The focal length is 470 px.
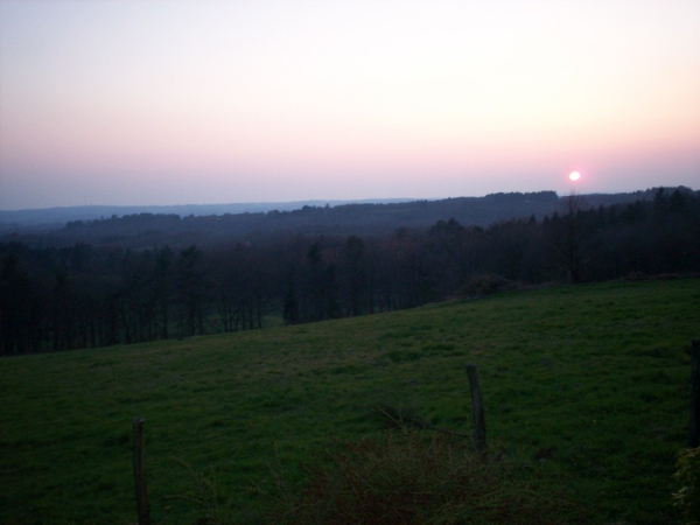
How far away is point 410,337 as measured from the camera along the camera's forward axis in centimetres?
1745

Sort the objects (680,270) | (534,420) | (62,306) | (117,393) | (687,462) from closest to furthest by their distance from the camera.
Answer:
(687,462), (534,420), (117,393), (680,270), (62,306)

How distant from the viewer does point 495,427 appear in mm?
8086

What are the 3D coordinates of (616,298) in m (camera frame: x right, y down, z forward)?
(11.29, 1.51, 19.84)

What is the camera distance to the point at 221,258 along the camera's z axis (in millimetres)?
58906

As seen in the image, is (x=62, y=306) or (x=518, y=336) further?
(x=62, y=306)

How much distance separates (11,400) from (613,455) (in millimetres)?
16369

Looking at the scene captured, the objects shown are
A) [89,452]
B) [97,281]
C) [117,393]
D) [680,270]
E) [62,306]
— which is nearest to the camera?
[89,452]

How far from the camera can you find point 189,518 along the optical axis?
651 cm

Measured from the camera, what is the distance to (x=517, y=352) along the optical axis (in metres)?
13.0

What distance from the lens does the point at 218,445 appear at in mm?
9164

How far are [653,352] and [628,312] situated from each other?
5.45 meters

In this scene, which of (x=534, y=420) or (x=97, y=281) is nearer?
(x=534, y=420)

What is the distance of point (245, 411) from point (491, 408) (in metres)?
5.66

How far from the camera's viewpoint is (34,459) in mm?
9703

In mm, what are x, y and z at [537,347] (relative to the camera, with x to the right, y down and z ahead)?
(5327, 2406, 13336)

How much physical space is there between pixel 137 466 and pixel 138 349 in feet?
68.3

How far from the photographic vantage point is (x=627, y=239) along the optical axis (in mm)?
43844

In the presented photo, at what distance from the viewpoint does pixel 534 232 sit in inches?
2141

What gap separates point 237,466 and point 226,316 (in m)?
49.4

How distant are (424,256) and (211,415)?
49838mm

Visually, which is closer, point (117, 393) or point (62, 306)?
point (117, 393)

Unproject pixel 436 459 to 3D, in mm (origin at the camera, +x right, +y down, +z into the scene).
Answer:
(614, 1388, 3311)
